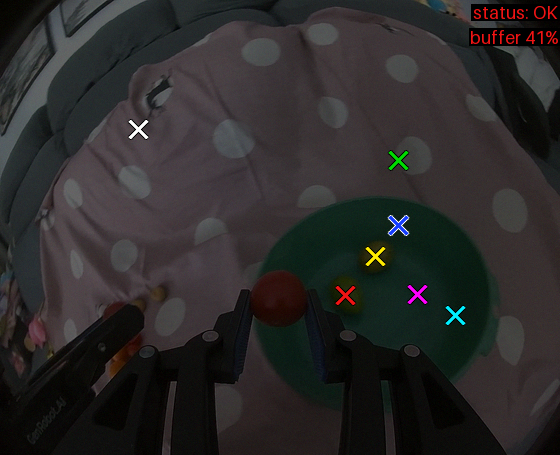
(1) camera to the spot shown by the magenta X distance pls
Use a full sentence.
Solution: The distance from the camera to the spot shown by the magenta X comes out to 194 mm.
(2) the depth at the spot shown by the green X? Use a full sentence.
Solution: The distance from the camera to the spot shown by the green X is 315 mm.
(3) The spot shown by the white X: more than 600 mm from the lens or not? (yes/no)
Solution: No
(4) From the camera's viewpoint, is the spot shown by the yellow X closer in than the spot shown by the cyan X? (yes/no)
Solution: No
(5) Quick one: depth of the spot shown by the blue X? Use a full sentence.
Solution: The photo places the spot shown by the blue X at a depth of 219 mm.
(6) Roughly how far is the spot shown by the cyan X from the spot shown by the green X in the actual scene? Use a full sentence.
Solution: From the spot shown by the cyan X to the spot shown by the green X it is 272 mm.
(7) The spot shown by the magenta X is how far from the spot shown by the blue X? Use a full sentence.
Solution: Going straight from the spot shown by the blue X to the spot shown by the magenta X covers 81 mm.
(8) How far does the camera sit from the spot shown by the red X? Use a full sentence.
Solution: In this image, the depth of the spot shown by the red X is roughly 204 mm.
